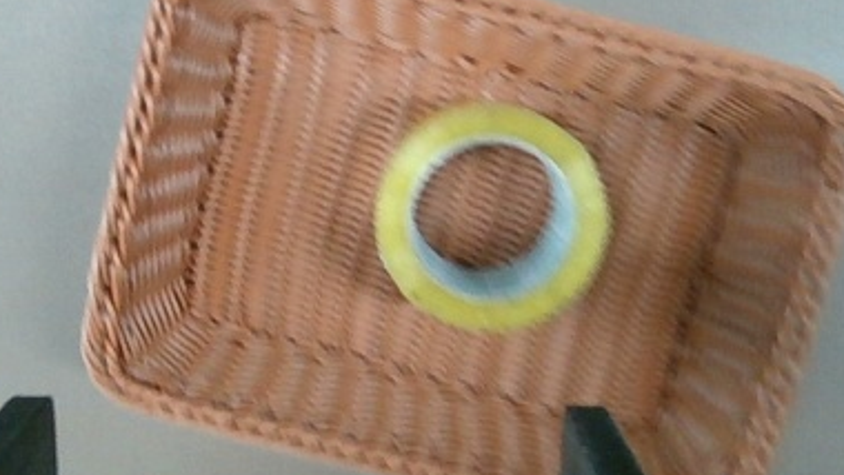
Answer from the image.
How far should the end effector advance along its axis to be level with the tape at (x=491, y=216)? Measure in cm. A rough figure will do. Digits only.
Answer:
31
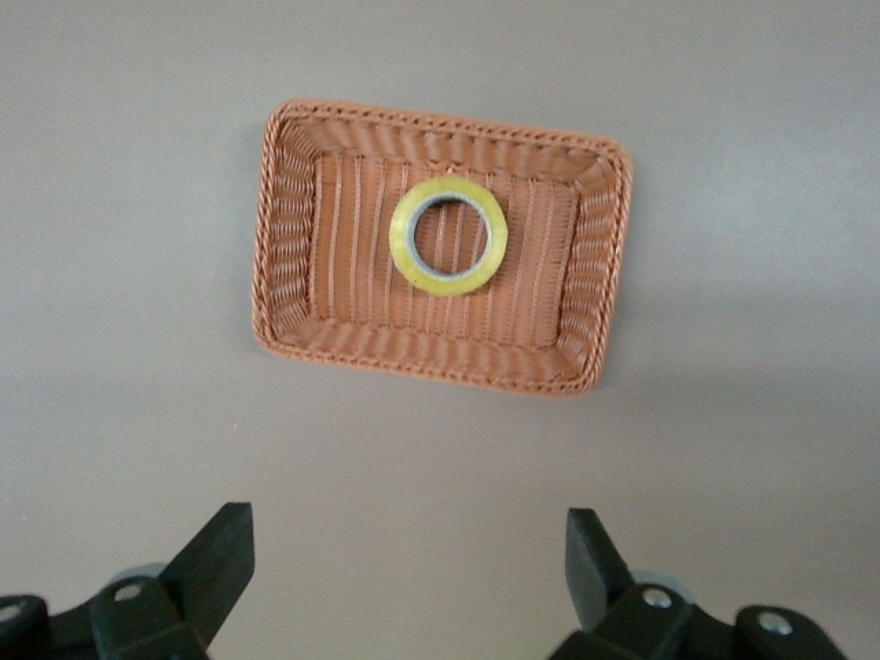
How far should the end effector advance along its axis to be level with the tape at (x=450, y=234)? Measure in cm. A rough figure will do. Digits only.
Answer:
41
